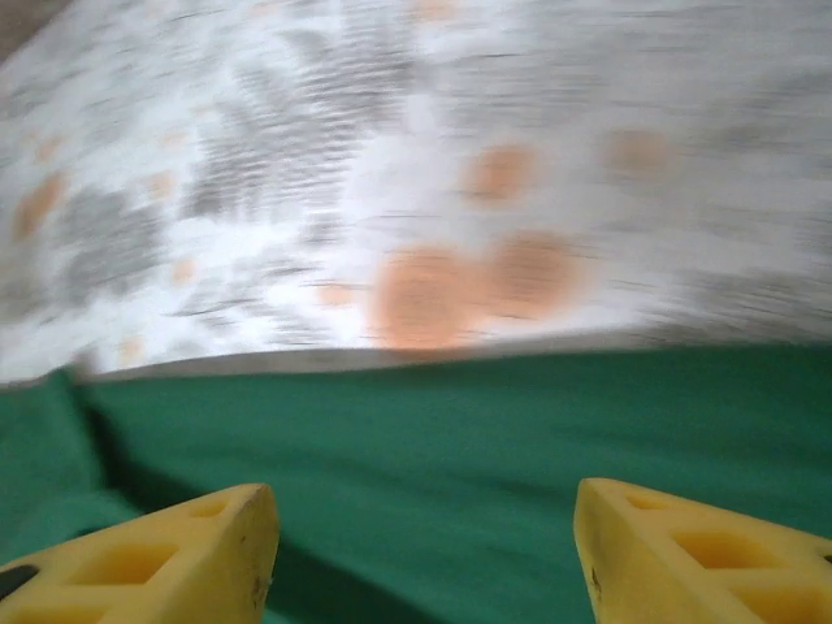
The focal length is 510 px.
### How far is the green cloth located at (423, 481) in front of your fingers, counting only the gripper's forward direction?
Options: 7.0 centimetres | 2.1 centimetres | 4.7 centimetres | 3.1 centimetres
7.0 centimetres

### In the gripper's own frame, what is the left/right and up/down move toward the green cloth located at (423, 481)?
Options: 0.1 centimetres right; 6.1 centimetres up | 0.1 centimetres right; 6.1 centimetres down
0.1 centimetres right; 6.1 centimetres down

